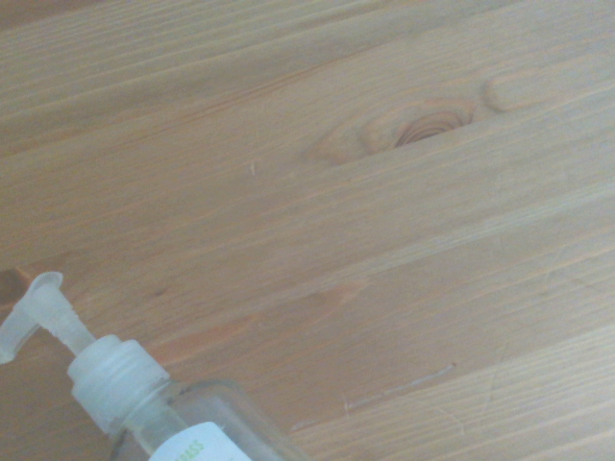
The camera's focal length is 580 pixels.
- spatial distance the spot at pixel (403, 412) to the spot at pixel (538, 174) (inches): 4
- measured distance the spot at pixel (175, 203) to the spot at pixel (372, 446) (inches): 5
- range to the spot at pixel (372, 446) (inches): 8
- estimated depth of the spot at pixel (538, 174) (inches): 9
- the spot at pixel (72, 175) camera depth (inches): 9
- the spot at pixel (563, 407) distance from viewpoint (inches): 8
